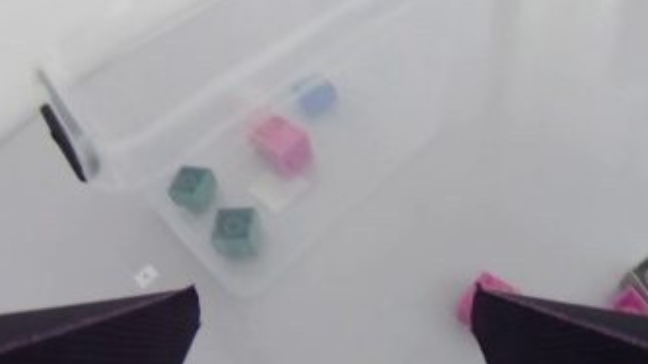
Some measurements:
Please determine whether the spot at pixel [464, 2] is closer to the camera than the spot at pixel [150, 69]. (yes/no)
no
From the viewpoint of this shot, is the spot at pixel [234, 98] under 10 cm away? (yes/no)
no
Compute the norm of the vector from the spot at pixel [464, 2] to the spot at pixel [234, 98]. Answer in centimeters. Use a full sentence.
From the spot at pixel [464, 2] to the spot at pixel [234, 98] it is 48.4 cm.
